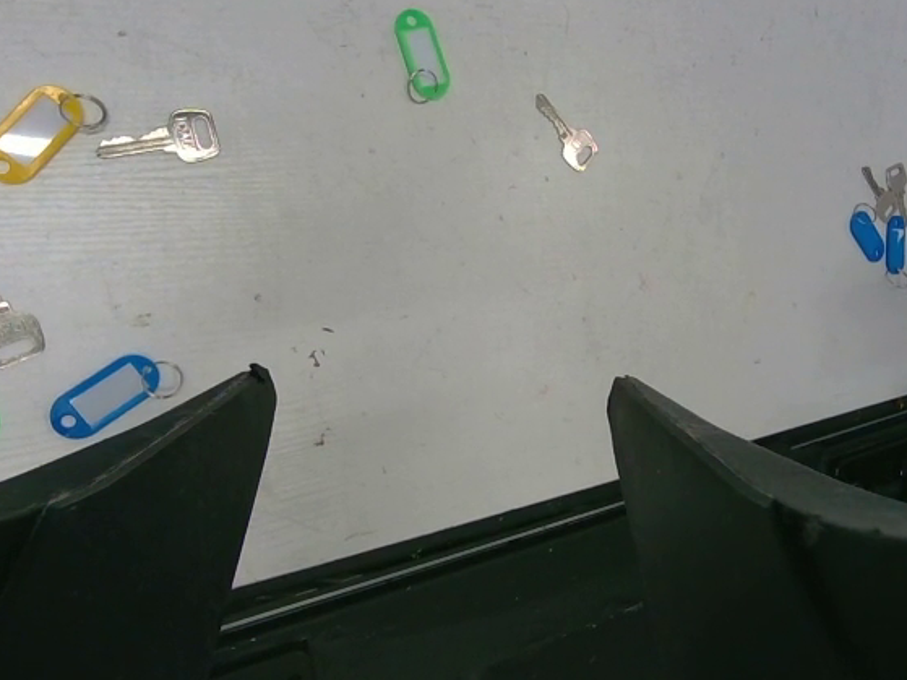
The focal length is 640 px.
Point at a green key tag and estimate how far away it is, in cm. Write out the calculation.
Location: (414, 30)
Endpoints: (413, 10), (432, 99)
Size in the image = sqrt((432 - 413)^2 + (99 - 10)^2) = 91 px
Actual size ≈ 4.8 cm
Distance from the camera = focal length * actual size / size in the image = 640 * 4.8 / 91 = 33.8 cm
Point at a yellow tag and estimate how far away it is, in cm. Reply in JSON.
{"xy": [46, 119], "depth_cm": 27.5}
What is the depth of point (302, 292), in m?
0.32
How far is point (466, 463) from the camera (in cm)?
36.6
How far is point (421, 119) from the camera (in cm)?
34.7
